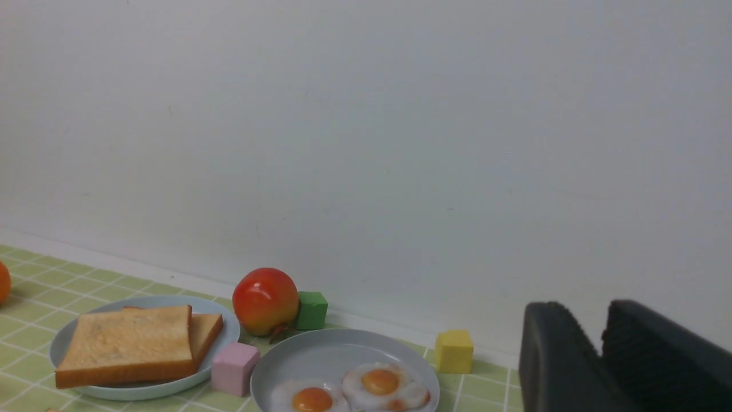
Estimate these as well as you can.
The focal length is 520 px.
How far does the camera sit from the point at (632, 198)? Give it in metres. 0.555 m.
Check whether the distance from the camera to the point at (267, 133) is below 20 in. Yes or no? No.
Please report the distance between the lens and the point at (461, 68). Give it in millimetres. 575 mm.
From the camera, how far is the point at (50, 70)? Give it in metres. 0.751 m.
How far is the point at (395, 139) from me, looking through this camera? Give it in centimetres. 61.8 cm.
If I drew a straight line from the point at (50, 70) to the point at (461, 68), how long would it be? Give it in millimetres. 594 mm.
